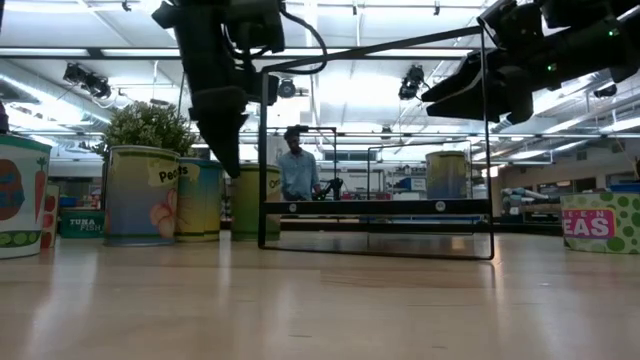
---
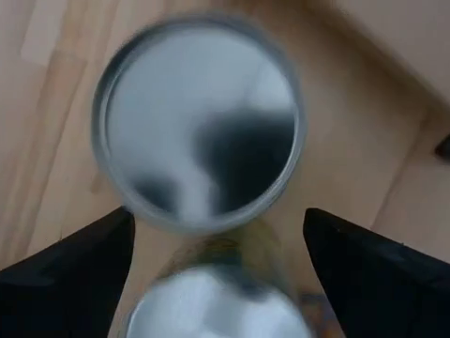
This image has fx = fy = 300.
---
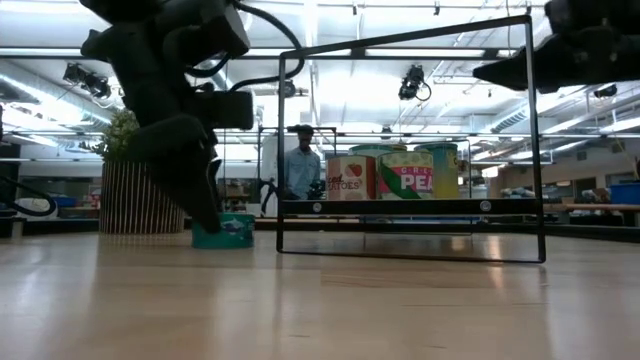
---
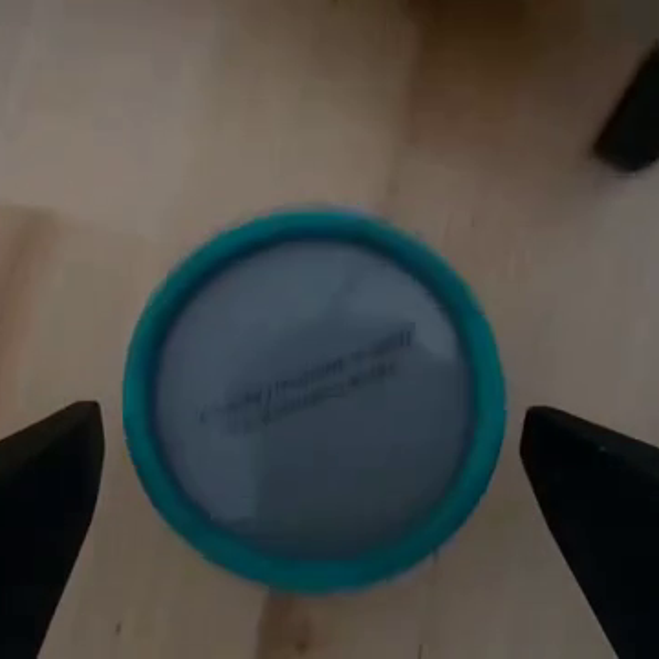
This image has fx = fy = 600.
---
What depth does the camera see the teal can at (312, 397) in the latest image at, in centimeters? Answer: about 10.0 cm
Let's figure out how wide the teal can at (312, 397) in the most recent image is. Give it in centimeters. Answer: about 6.4 cm
